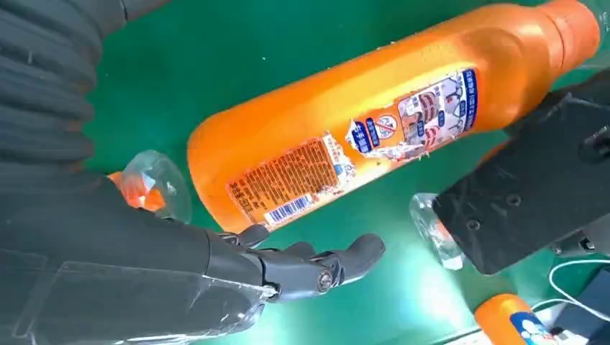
Operator: distance from camera to the point at x=390, y=100 in millimetres? Roughly is fine. Don't use digits.
Robot: one hundred eighty-one millimetres
Operator: Point to a bottle.
Robot: x=375, y=122
Operator: Camera-to-point at x=476, y=93 range in millimetres? Roughly is fine. Don't use digits.
Robot: one hundred eighty-nine millimetres
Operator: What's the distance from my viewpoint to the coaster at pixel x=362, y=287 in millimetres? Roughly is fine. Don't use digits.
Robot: no coaster visible
